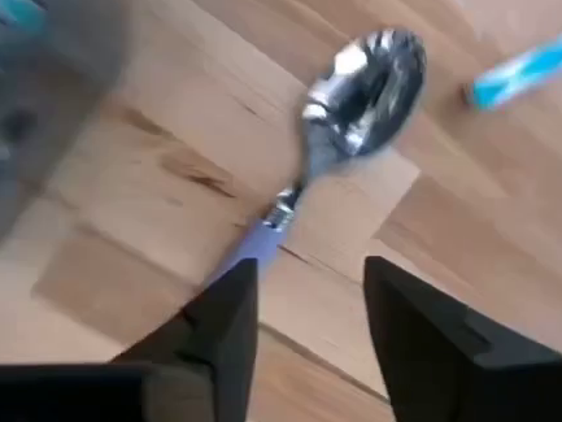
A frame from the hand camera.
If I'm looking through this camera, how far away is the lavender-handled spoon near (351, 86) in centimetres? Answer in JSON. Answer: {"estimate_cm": 15.8}
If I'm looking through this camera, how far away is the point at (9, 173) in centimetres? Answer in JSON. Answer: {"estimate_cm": 16.3}
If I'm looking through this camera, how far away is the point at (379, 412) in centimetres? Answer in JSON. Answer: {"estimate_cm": 19.2}
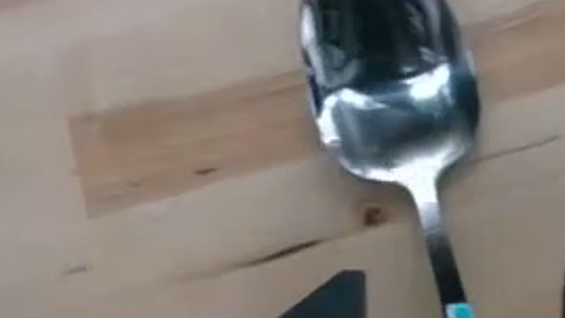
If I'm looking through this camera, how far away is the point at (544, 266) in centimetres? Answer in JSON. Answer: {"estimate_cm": 14.3}
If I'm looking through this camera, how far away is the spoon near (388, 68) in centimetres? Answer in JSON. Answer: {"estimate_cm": 14.7}
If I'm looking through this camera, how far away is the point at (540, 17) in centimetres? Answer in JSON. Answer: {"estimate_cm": 15.3}
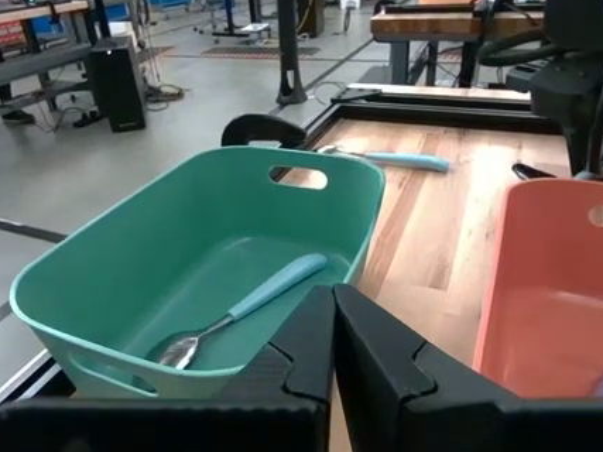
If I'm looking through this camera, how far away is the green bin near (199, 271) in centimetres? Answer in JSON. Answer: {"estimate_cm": 33.8}
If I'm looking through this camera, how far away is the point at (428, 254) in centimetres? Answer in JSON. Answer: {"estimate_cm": 35.4}
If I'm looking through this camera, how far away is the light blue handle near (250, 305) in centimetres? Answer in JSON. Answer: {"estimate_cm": 29.8}
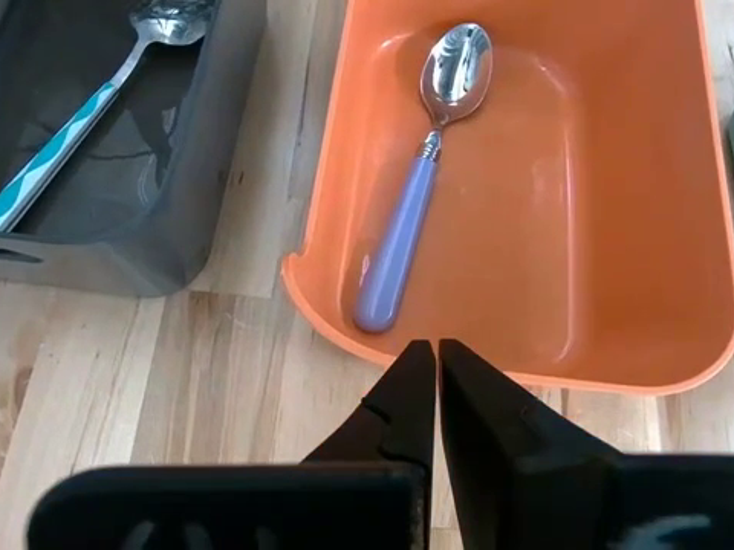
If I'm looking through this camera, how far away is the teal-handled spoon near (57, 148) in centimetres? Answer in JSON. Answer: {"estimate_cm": 21.9}
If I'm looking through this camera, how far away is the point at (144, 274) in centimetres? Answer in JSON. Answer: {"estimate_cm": 18.3}
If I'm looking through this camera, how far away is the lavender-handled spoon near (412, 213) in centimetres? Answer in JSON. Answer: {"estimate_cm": 22.7}
